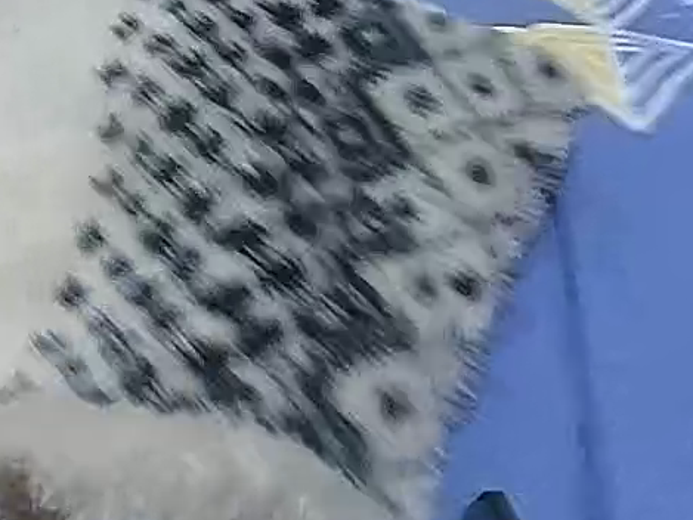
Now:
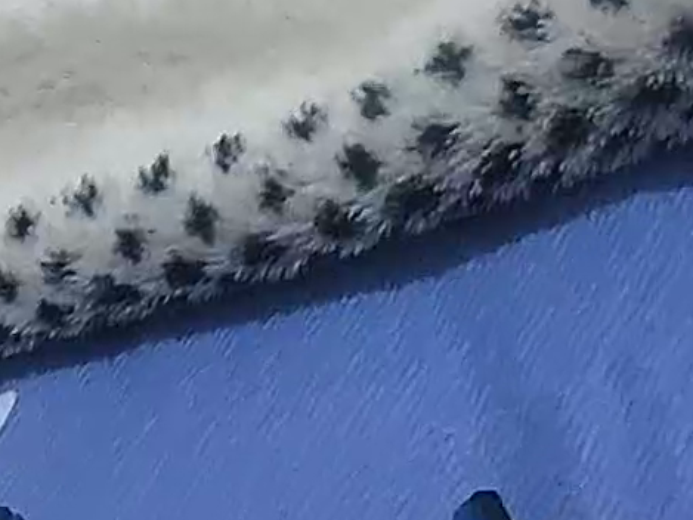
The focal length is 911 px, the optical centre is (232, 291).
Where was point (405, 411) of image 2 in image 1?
out of view
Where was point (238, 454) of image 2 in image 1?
out of view
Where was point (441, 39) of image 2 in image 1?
out of view
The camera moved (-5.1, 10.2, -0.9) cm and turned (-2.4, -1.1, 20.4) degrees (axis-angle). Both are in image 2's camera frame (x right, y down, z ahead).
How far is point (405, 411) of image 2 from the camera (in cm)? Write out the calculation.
In image 1: out of view, so can't triangulate
Depth by eye ≈ 16.9 cm
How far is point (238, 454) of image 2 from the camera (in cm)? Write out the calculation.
In image 1: out of view, so can't triangulate
Depth by eye ≈ 17.7 cm
